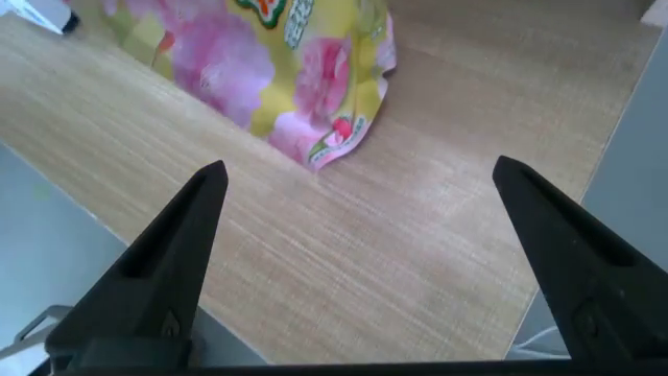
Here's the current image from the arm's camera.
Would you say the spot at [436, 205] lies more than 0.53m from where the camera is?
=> no
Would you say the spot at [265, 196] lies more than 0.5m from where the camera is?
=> no
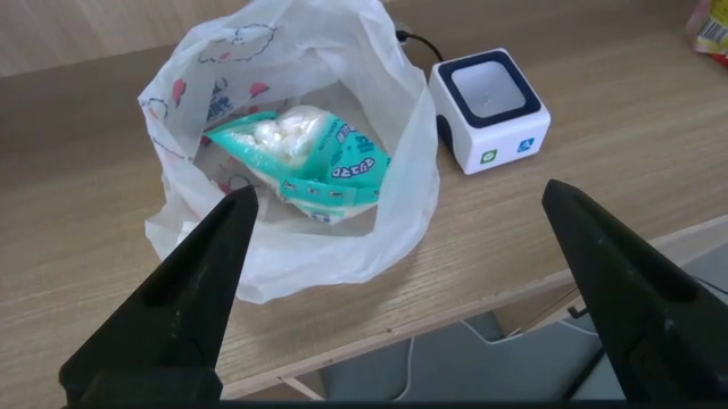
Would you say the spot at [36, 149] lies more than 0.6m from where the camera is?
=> no
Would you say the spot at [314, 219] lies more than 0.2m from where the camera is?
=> yes
